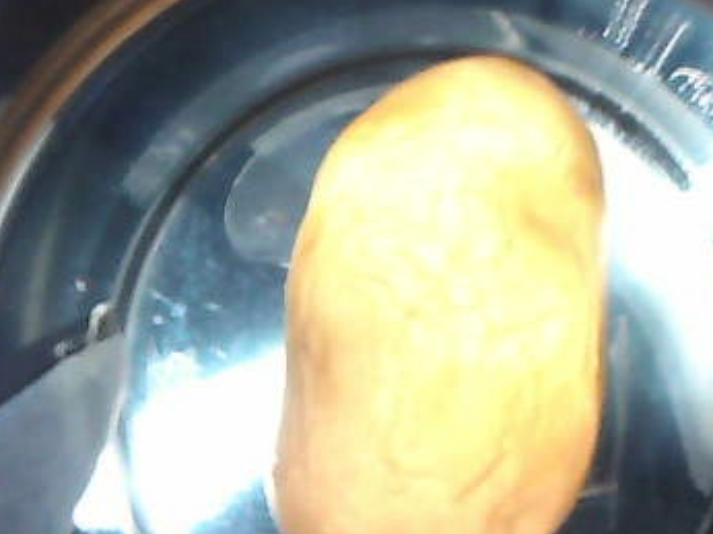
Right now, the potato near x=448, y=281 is 10 millimetres from the gripper tips.
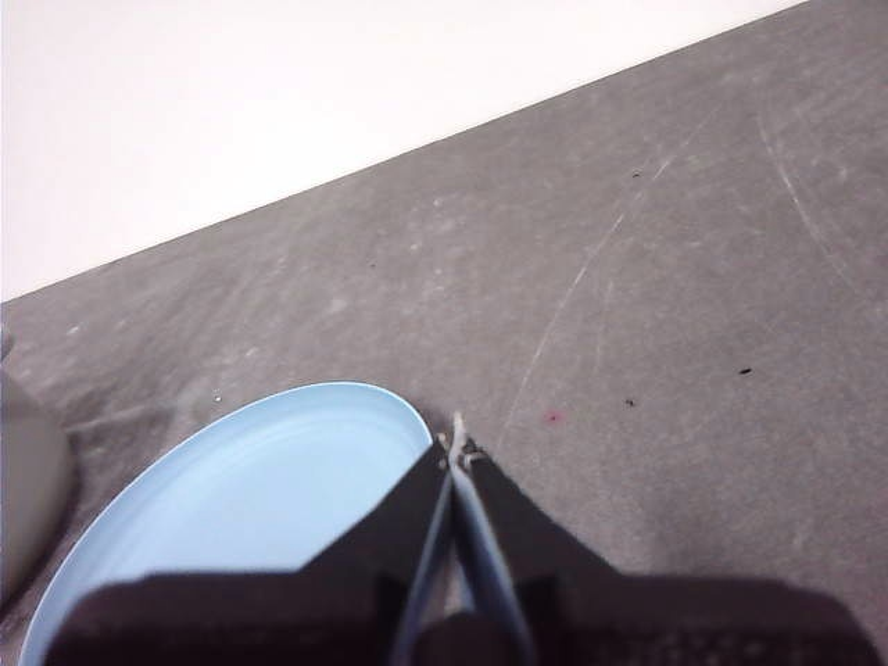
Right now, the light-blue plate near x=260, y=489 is 231 millimetres from the gripper tips.
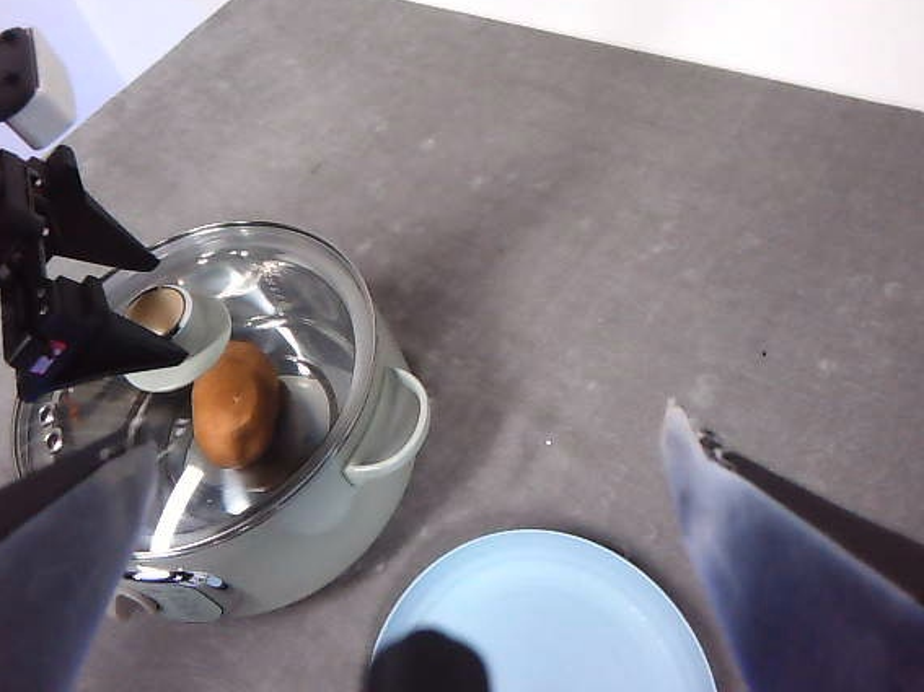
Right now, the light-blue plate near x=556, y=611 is 371 millimetres from the gripper tips.
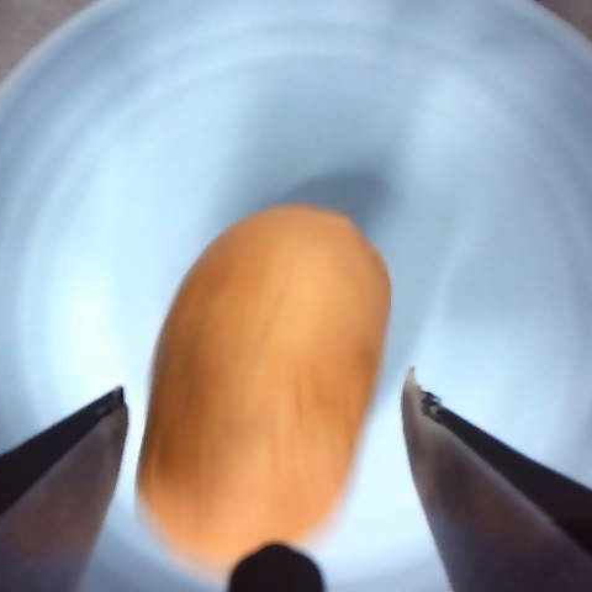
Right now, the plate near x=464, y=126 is 88 millimetres from the gripper tips.
